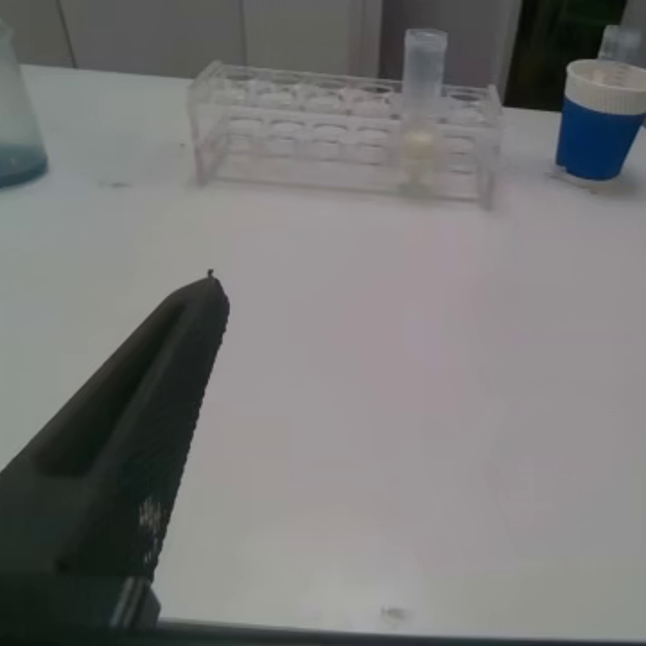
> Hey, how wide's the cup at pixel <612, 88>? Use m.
about 0.063 m
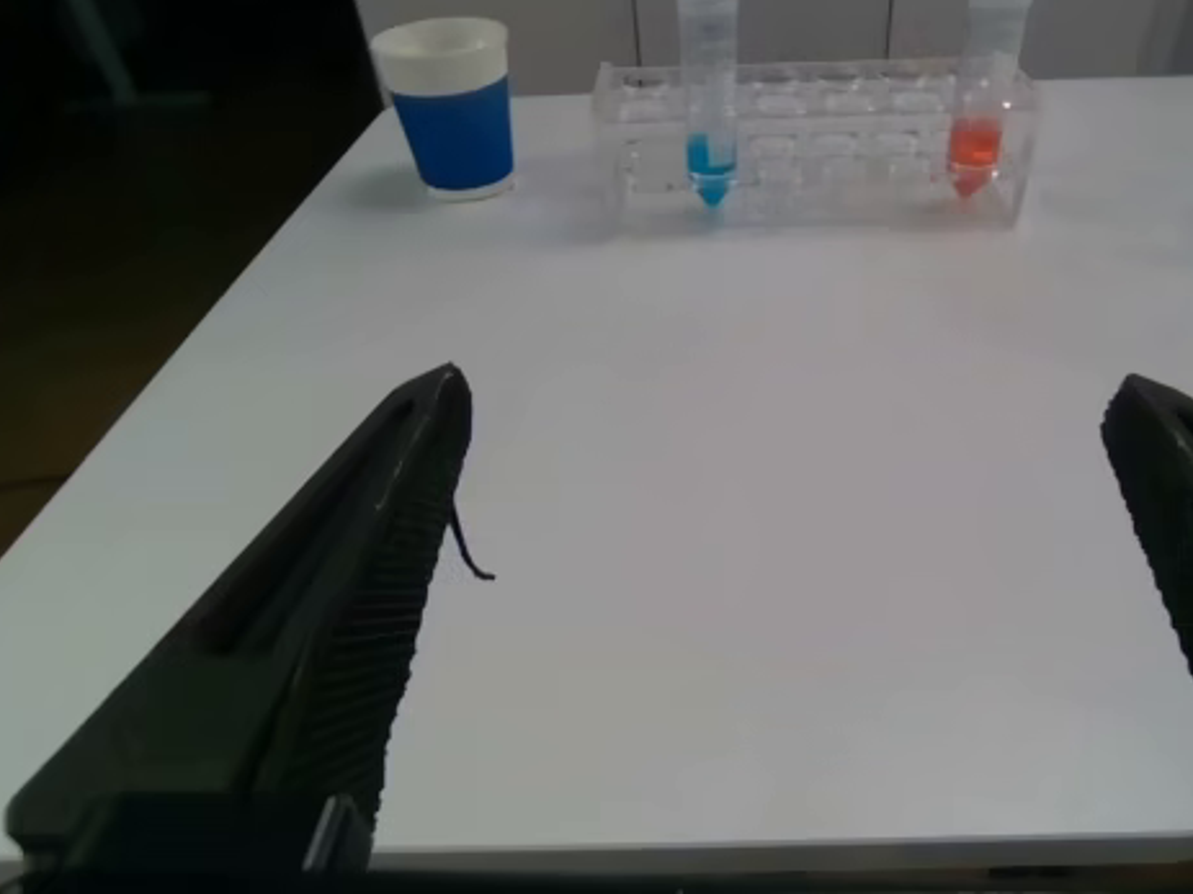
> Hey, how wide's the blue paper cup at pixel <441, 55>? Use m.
about 0.063 m
